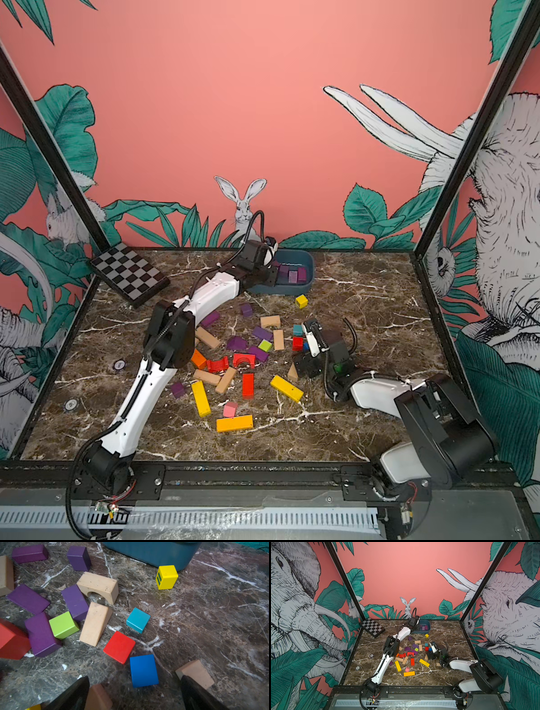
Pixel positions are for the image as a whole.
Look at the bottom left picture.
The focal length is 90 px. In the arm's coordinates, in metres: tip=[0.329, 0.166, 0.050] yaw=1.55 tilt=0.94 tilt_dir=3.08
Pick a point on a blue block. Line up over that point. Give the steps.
Blue block: pixel (143, 671)
Going straight down, the gripper lands at: (133, 681)
Error right in the picture ≈ 0.012 m
Error up in the picture ≈ 0.010 m
Picture right, in the arm's axes = (cos(yaw), sin(yaw)) = (cos(1.55), sin(1.55)) = (0.021, 1.000)
Picture up, in the arm's axes = (-sin(yaw), cos(yaw)) = (-1.000, 0.021)
Move = error right × picture right + error up × picture up = 0.012 × (0.021, 1.000) + 0.010 × (-1.000, 0.021) = (-0.010, 0.012) m
Target = tip + move = (0.329, 0.166) + (-0.010, 0.012) = (0.319, 0.178) m
Distance to move = √((-0.010)² + 0.012²) = 0.016 m
Lined up before the move (within 0.02 m)? 0.016 < 0.02, so yes
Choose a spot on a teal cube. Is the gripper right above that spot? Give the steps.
Teal cube: pixel (138, 619)
Going straight down, the gripper lands at: (133, 681)
Error right in the picture ≈ 0.008 m
Error up in the picture ≈ 0.080 m
Picture right, in the arm's axes = (cos(yaw), sin(yaw)) = (cos(1.55), sin(1.55)) = (0.021, 1.000)
Picture up, in the arm's axes = (-sin(yaw), cos(yaw)) = (-1.000, 0.021)
Move = error right × picture right + error up × picture up = 0.008 × (0.021, 1.000) + 0.080 × (-1.000, 0.021) = (-0.080, 0.010) m
Target = tip + move = (0.329, 0.166) + (-0.080, 0.010) = (0.249, 0.176) m
Distance to move = √((-0.080)² + 0.010²) = 0.081 m
Lined up (within 0.02 m)? 0.081 ≥ 0.02, so no
